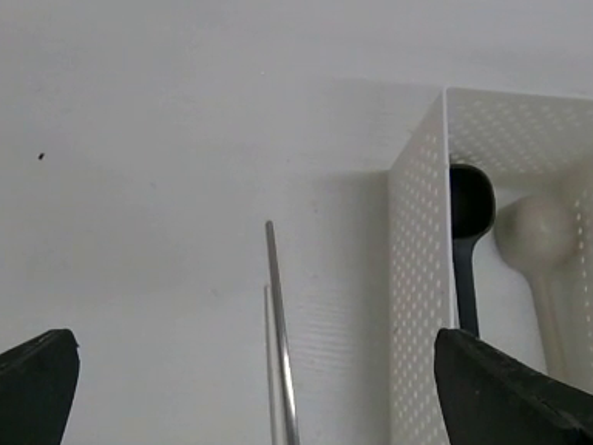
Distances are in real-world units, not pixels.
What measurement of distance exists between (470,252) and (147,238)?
19.0 centimetres

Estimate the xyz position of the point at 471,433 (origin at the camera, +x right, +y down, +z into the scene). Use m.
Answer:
(0.036, 0.043, 0.122)

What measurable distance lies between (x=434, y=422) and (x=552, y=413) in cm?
19.1

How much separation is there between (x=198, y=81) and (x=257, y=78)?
38mm

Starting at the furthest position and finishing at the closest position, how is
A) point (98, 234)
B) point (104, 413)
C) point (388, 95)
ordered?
1. point (388, 95)
2. point (98, 234)
3. point (104, 413)

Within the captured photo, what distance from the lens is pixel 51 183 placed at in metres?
0.364

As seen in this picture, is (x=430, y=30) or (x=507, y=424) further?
(x=430, y=30)

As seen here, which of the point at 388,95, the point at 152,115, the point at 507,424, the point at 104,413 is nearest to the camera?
the point at 507,424

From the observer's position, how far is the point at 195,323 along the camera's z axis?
346mm

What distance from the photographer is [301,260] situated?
14.43 inches

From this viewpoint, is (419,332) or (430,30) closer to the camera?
(419,332)

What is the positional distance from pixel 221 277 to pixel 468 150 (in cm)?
16.1

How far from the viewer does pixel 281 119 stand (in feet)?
1.299

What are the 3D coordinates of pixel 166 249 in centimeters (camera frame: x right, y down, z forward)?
(-7.8, 1.6, 35.8)

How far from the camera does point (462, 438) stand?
5.02 inches

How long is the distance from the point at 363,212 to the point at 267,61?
4.73 inches

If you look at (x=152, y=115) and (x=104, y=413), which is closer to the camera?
(x=104, y=413)

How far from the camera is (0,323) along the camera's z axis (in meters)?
0.332

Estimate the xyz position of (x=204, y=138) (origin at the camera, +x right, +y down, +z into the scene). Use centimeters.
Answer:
(-5.8, -5.2, 38.5)

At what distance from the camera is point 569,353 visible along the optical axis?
1.193 feet

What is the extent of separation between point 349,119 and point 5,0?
23.9 cm

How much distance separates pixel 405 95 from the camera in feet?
1.355

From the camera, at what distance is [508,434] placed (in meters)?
0.103
